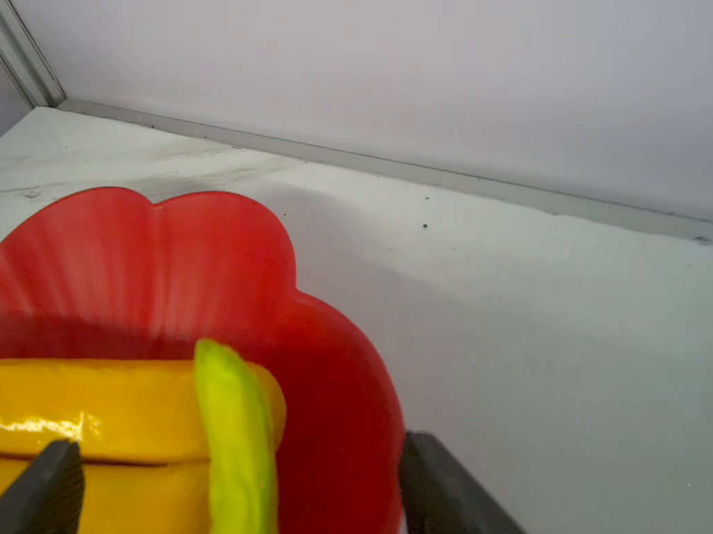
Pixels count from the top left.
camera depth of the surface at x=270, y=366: 0.172 meters
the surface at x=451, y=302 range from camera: 0.217 meters
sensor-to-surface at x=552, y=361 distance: 0.200 meters
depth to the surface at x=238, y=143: 0.335 meters
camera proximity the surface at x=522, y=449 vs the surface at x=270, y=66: the surface at x=522, y=449
